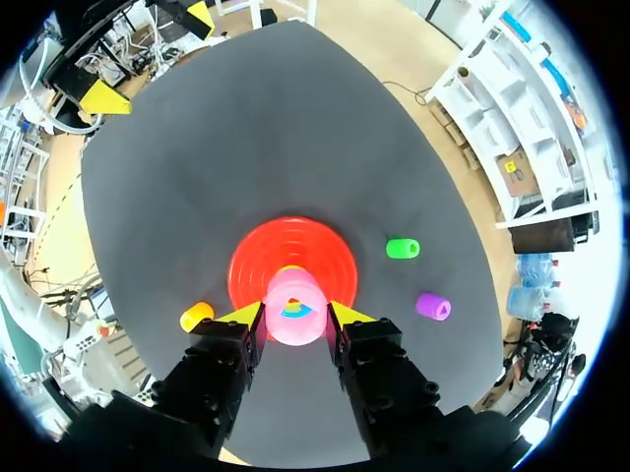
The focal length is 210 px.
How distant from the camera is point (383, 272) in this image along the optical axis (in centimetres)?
28.4

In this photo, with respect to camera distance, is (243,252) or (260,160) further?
(260,160)

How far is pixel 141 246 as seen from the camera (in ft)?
0.887

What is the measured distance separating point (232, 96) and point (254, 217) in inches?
8.96

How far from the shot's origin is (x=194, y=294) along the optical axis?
26.8cm

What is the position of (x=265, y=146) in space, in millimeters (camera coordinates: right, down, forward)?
(-57, -127, 294)

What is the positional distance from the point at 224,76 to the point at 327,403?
62.3 cm

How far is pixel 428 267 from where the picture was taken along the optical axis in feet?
0.941

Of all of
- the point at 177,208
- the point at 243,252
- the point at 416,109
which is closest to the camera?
the point at 243,252

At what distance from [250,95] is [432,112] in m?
1.410

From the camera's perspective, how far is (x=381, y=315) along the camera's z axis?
10.92 inches

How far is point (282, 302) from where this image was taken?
10.1 cm

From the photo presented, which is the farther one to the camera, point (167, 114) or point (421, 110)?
point (421, 110)

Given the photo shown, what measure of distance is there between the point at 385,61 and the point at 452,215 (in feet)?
5.198

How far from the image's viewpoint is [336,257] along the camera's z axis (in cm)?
26.1

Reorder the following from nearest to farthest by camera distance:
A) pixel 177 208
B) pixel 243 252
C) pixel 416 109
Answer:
1. pixel 243 252
2. pixel 177 208
3. pixel 416 109

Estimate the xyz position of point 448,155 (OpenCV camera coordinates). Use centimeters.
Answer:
(95.2, -48.7, 106.0)

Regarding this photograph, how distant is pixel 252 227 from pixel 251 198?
0.138ft

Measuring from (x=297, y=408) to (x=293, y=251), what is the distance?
0.896 feet

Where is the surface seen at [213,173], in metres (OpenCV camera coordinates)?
(-0.136, -0.085, 0.286)

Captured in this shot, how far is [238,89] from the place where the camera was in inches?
11.85

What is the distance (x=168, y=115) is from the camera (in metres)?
0.292
